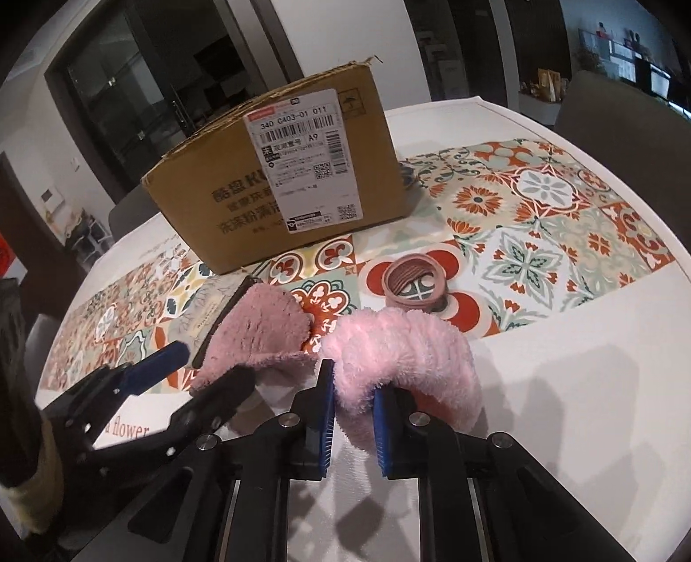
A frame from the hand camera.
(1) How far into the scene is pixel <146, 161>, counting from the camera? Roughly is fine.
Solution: 135cm
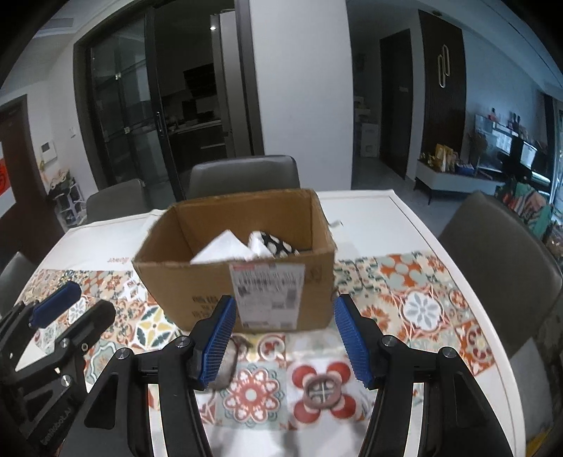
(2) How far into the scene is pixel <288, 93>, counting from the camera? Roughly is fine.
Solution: 108cm
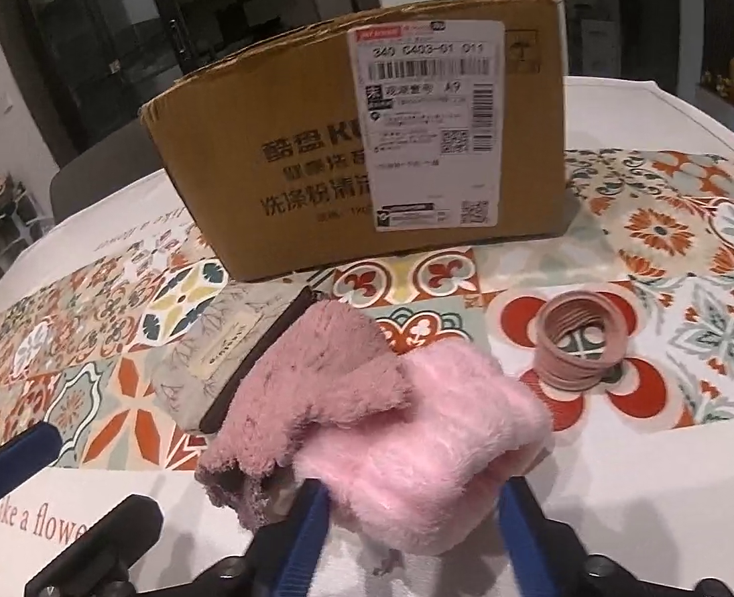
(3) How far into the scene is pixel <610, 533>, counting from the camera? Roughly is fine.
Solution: 12cm
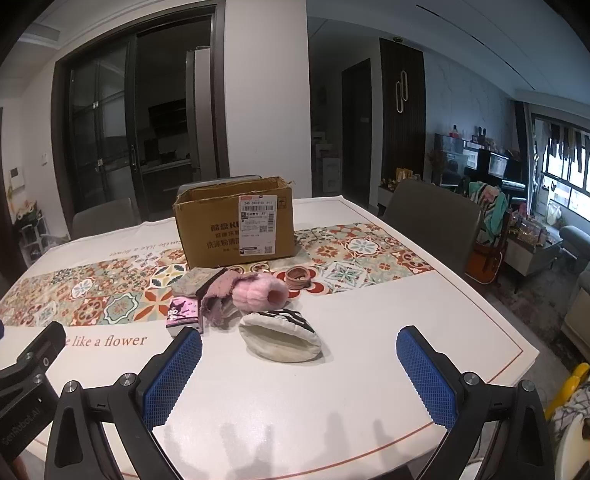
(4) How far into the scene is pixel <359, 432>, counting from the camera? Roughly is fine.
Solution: 18cm
